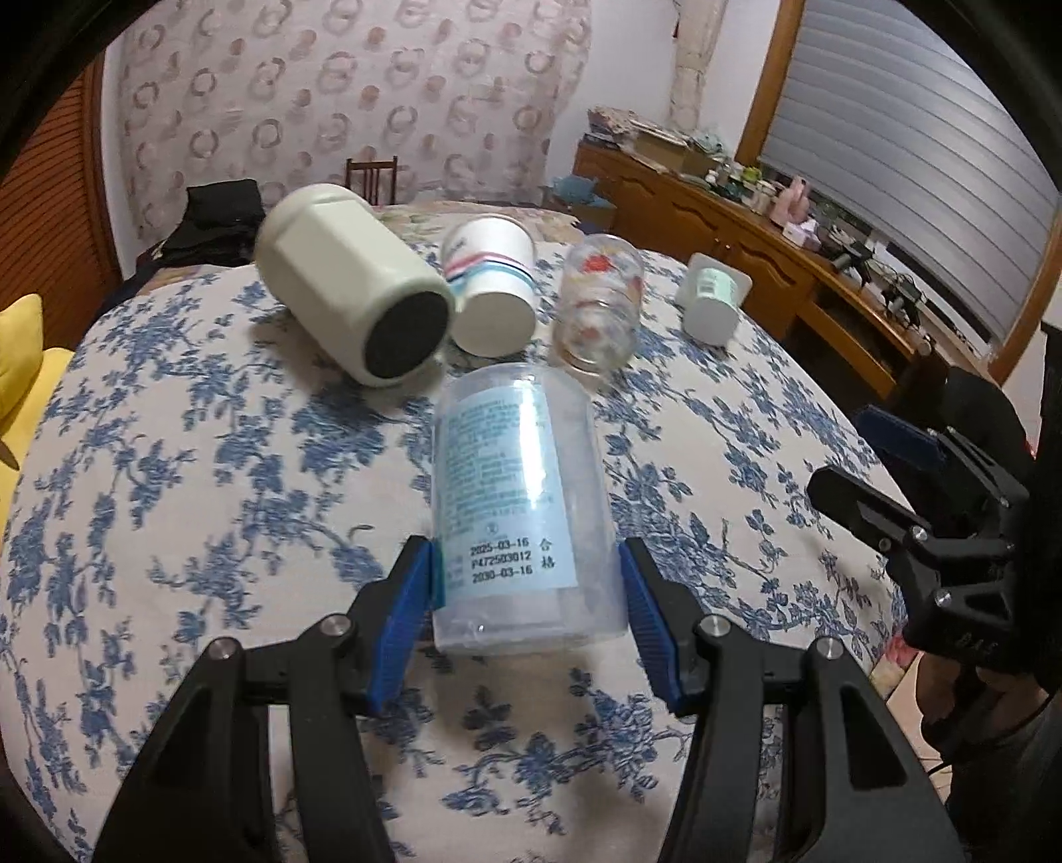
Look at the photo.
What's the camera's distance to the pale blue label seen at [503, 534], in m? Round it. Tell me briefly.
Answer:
The distance from the camera to the pale blue label seen at [503, 534] is 0.09 m.
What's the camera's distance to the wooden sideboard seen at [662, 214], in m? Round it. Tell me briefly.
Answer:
The distance from the camera to the wooden sideboard seen at [662, 214] is 1.47 m.
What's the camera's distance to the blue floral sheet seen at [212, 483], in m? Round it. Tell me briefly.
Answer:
The distance from the camera to the blue floral sheet seen at [212, 483] is 0.15 m.
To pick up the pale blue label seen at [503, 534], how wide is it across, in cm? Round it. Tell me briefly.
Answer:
For the pale blue label seen at [503, 534], the width is 3 cm.
